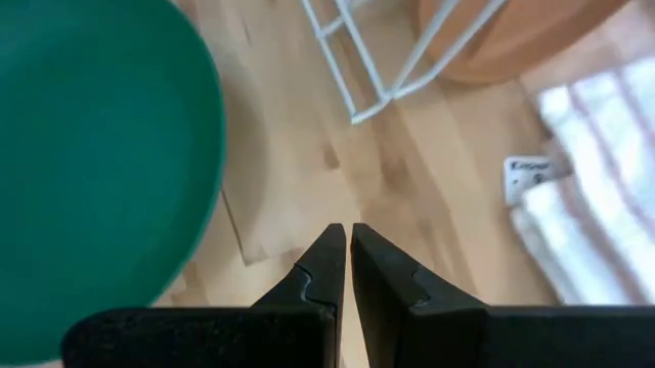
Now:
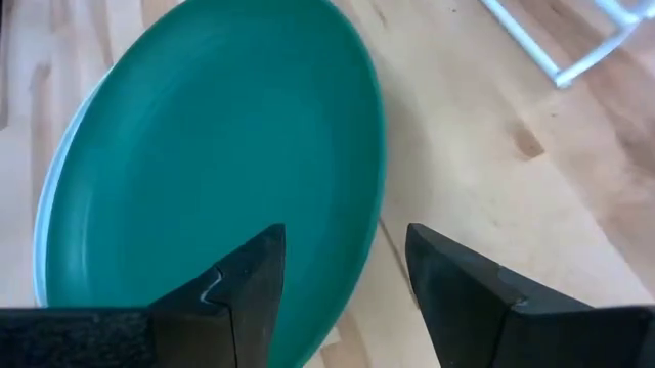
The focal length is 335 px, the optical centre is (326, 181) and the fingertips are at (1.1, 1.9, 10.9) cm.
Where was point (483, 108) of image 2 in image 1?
[308, 128]
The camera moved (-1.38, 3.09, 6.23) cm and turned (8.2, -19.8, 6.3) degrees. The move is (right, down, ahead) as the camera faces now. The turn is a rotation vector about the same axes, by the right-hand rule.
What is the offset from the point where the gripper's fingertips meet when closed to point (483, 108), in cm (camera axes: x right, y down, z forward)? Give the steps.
Same point in image 1: (308, 128)
Lens distortion: small
With the camera's turn undone = (308, 128) rotated by (-8.2, 19.8, -6.3) degrees = (423, 171)
Parallax in y = 171 - 108 = 63 px
Pixels from centre = 171 - 181 = -10 px
Depth = (focal length * move down - pixels from centre * move ahead) / parallax = (335 * 3.09 - (-10) * 6.23) / 63 = (1035.15 - (-62.3)) / 63 = 1097.45 / 63 = 17.4 cm
Right of the camera = (x - centre x) * depth / focal length = (483 - 326) * 17.4 / 335 = 8.2 cm
Down from the camera = (y - centre y) * depth / focal length = (108 - 181) * 17.4 / 335 = -3.8 cm
Offset = (right, down, depth) - fingertips = (8.2, -3.8, 17.4) - (1.1, 1.9, 10.9) = (7.1, -5.7, 6.5) cm
Between the fingers? no
